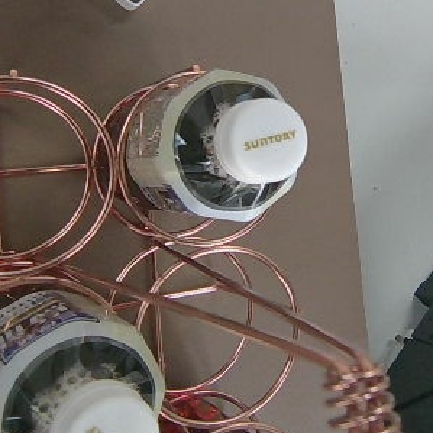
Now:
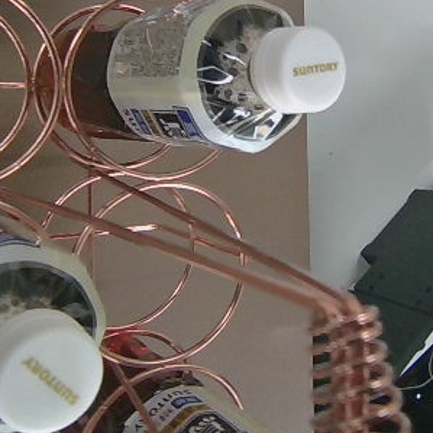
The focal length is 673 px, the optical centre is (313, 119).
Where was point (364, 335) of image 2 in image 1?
moved
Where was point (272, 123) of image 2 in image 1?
moved
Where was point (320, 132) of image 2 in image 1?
[364, 166]
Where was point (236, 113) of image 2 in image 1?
moved
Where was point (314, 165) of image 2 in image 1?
[360, 202]
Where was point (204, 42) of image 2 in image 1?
moved
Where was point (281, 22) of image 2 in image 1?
moved
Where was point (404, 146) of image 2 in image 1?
out of view
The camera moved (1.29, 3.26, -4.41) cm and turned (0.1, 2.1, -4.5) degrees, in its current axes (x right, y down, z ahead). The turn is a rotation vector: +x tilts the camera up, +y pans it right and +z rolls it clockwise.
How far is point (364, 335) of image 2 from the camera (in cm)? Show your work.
Same point in image 1: it moved, so can't triangulate
Depth: about 20.2 cm
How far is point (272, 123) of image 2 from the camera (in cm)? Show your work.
Same point in image 1: it moved, so can't triangulate
Depth: about 27.8 cm
